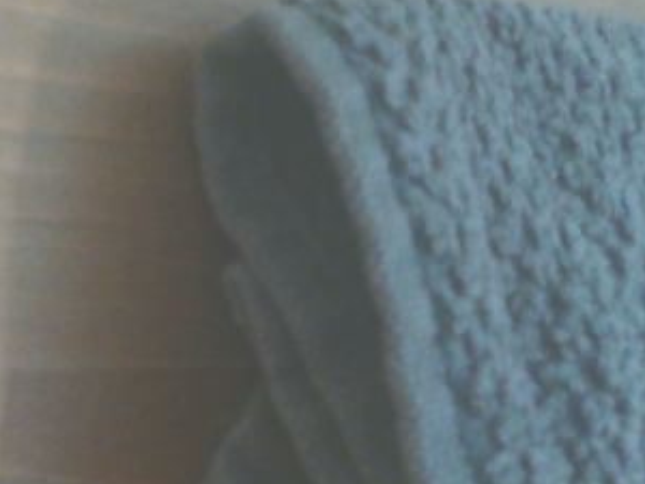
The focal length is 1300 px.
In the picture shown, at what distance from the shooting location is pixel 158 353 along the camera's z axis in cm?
13.2

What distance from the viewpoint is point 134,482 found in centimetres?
12.9

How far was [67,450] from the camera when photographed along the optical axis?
12.4cm

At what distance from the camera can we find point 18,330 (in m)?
0.121

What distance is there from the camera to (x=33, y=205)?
0.123 meters

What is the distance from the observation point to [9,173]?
4.80 inches

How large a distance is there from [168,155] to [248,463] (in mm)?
33

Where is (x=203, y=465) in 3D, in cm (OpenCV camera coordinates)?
(-1.2, 2.3, 13.5)

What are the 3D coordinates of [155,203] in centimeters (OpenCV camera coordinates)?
(-1.7, -0.4, 13.4)

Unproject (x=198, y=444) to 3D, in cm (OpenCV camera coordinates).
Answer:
(-1.3, 2.1, 13.5)

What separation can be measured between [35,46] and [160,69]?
0.051ft

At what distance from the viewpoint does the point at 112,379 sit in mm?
128

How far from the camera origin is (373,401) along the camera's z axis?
122 millimetres

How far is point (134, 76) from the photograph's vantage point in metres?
0.133
